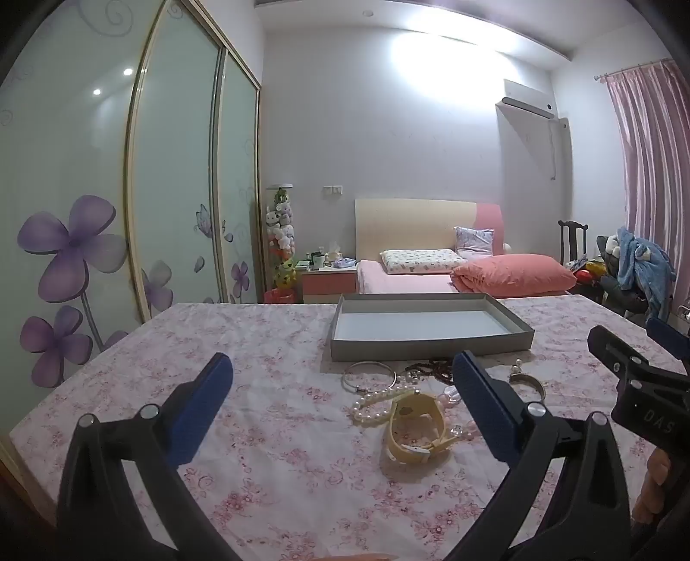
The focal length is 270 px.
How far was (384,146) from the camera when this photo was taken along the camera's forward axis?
2220 millimetres

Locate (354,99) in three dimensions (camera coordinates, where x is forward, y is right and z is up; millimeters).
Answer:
(2096, 96, 1733)

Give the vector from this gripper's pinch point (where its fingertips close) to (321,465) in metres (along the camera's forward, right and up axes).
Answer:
(0.064, -0.020, -0.129)

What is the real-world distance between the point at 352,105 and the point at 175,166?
70.36 inches

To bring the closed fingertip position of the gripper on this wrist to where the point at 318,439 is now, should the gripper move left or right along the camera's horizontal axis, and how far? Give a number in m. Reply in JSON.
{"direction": "left", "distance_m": 0.026}

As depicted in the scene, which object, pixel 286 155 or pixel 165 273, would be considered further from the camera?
pixel 286 155

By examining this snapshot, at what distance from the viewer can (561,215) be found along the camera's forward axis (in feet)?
7.641

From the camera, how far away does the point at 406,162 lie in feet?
7.399

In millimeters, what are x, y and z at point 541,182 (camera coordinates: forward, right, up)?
(2251, 2253, 1134)

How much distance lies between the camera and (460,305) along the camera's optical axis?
53.8cm

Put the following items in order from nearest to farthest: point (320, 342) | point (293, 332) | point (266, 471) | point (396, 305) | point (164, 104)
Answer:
point (266, 471)
point (320, 342)
point (293, 332)
point (396, 305)
point (164, 104)

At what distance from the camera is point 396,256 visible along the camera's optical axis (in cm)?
214.7

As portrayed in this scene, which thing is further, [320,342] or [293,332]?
[293,332]

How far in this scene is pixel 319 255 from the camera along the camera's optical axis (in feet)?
7.526

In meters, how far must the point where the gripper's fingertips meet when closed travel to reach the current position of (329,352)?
0.277

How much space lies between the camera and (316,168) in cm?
227.3

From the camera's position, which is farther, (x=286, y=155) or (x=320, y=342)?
(x=286, y=155)

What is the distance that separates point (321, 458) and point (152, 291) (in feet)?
3.578

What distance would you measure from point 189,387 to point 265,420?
0.680ft

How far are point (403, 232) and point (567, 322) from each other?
6.541 ft

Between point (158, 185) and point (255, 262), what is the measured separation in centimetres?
137.8

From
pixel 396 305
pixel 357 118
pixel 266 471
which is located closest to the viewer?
pixel 266 471

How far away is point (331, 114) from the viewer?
2139mm

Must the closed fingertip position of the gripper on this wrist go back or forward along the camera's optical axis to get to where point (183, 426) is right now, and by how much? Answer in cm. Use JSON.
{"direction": "back", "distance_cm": 6.9}

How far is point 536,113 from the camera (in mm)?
1963

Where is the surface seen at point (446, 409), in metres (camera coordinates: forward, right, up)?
(0.257, 0.115, -0.144)

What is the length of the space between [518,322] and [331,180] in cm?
219.2
